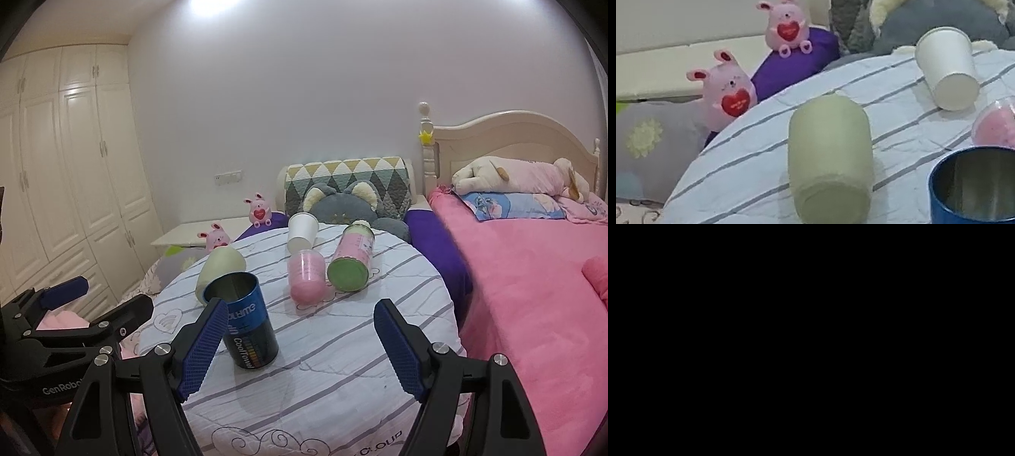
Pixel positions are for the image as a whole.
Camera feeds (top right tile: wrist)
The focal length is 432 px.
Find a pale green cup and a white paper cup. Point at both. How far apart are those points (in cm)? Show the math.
Pale green cup: at (828, 161), depth ≈ 32.6 cm
White paper cup: at (948, 65), depth ≈ 47.0 cm
Gap in the image plane ≈ 14.4 cm
Depth gap = 47.0 − 32.6 = 14.4 cm
Straight-line distance = √(gap in the image plane² + depth gap²) = √(14.4² + 14.4²) = 20.4 cm
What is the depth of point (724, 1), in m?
1.455
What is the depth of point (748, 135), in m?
0.482
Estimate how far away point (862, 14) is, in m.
1.155
